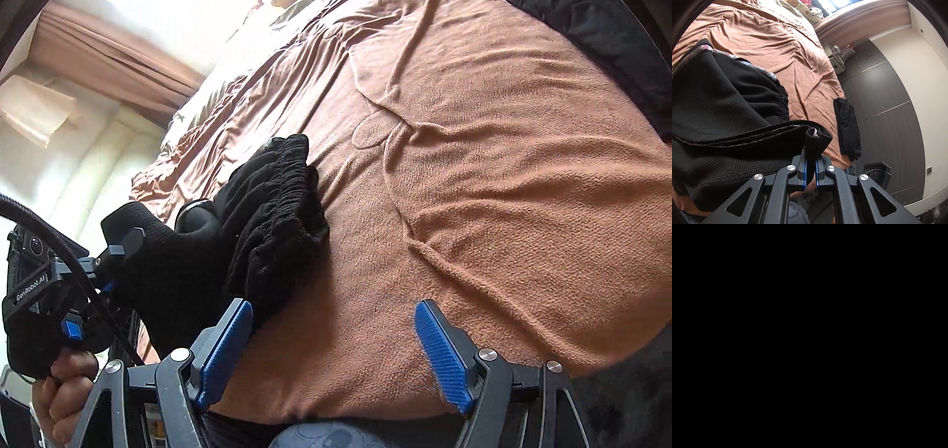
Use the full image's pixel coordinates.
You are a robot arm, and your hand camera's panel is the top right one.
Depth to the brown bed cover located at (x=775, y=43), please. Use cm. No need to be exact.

Approximately 34 cm

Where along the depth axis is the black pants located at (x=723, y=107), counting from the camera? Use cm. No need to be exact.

Approximately 12 cm

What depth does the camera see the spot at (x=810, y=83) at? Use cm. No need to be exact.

Approximately 44 cm

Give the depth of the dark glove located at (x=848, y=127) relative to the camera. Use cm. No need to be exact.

Approximately 51 cm

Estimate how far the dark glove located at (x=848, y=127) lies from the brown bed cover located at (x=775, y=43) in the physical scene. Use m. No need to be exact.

Approximately 0.52 m

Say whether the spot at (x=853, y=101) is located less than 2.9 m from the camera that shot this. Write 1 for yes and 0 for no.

1

